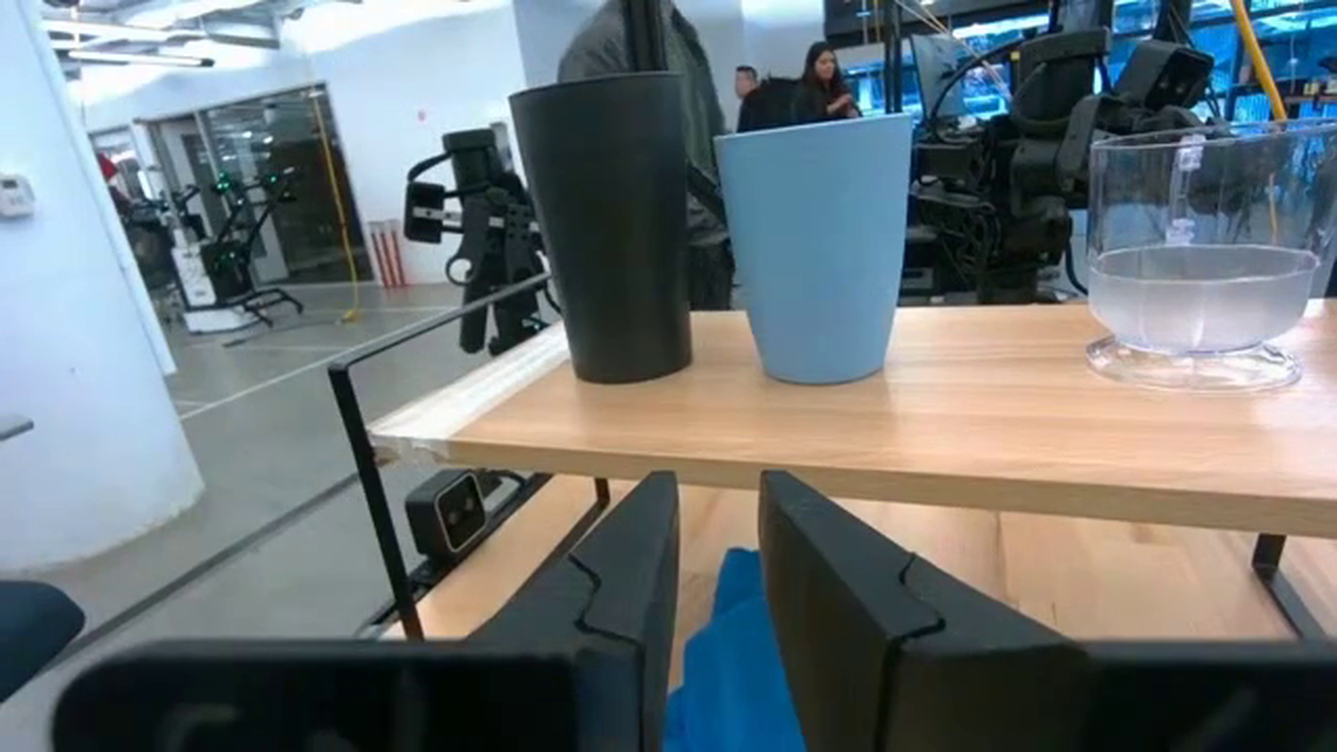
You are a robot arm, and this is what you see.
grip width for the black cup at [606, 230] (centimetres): 6.3
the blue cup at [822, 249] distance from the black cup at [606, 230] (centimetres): 8.9
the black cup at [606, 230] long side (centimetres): 12.7
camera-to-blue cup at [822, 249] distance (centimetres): 25.4
